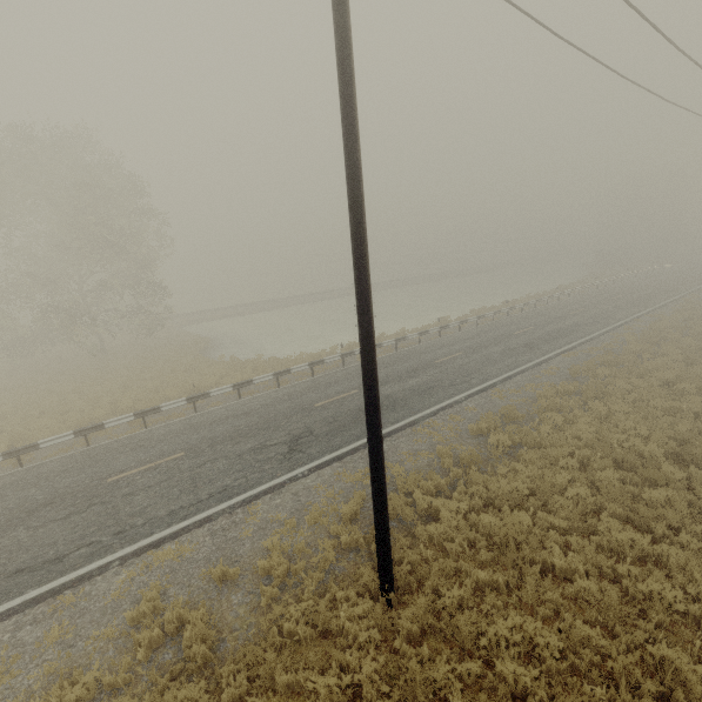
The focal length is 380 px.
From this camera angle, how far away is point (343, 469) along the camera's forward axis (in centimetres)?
1131

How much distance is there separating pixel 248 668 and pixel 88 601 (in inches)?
154

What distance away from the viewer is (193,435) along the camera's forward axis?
14.1 metres

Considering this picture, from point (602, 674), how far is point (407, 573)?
10.6ft

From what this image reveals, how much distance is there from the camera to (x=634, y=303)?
29279 mm

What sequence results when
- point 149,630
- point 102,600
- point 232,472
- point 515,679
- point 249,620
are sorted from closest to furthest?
point 515,679 < point 149,630 < point 249,620 < point 102,600 < point 232,472

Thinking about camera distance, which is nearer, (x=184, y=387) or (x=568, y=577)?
(x=568, y=577)

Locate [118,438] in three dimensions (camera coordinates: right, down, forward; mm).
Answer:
(-9112, 3403, 14848)

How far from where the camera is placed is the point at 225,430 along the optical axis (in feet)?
46.7

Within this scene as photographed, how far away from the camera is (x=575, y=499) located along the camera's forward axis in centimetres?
897

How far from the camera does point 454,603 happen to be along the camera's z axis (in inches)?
264

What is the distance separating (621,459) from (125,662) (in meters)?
12.0

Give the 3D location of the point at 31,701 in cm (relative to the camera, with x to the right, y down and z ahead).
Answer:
(-478, 524, 574)

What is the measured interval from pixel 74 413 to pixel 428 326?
22776 mm

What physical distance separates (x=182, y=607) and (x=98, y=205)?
2836cm

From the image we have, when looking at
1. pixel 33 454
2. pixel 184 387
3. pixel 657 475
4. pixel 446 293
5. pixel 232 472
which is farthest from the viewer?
pixel 446 293

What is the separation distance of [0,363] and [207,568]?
3468cm

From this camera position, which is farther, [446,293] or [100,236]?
[446,293]

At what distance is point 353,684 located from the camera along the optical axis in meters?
5.99

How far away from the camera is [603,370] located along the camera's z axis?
16.1m

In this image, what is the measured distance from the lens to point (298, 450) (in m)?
12.4

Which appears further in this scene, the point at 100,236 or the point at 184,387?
the point at 100,236
